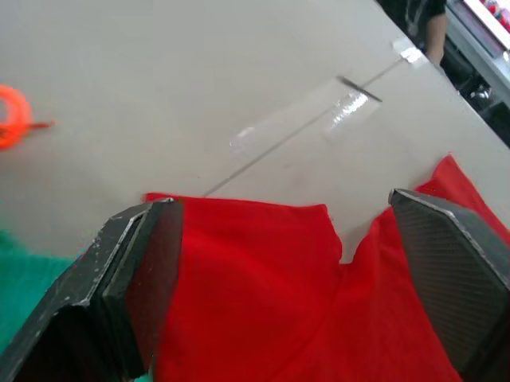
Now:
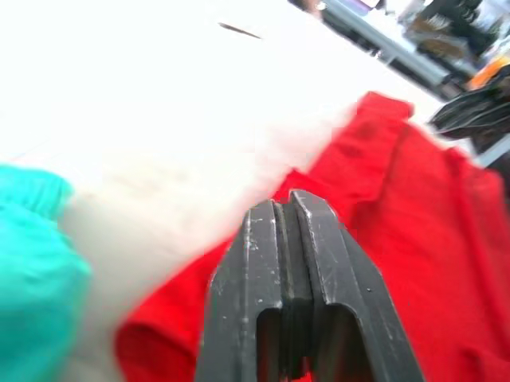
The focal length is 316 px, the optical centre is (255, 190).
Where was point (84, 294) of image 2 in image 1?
out of view
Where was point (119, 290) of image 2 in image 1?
out of view
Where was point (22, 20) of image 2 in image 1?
[168, 64]
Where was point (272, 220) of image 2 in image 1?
on the gripper
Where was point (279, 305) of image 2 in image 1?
on the gripper
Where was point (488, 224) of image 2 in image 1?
out of view
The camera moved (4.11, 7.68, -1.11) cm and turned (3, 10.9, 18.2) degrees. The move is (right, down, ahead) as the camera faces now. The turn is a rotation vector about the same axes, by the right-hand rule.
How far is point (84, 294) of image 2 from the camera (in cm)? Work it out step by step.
Match in image 1: out of view, so can't triangulate
Depth ~ 12.0 cm
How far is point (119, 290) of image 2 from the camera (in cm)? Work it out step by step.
Match in image 1: out of view, so can't triangulate
Depth ~ 12.7 cm
